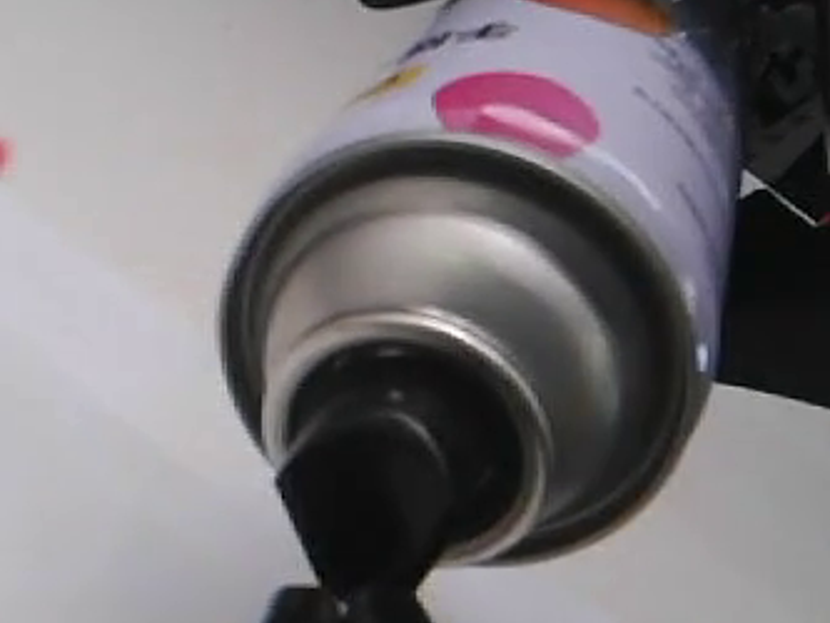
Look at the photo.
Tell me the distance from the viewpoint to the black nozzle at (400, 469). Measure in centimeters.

Approx. 12.7 cm.

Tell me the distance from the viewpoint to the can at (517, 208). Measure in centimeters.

Approx. 13.8 cm.

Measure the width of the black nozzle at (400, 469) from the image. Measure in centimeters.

Approx. 2.7 cm.

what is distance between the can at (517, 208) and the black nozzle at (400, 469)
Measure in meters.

Approx. 0.034 m.

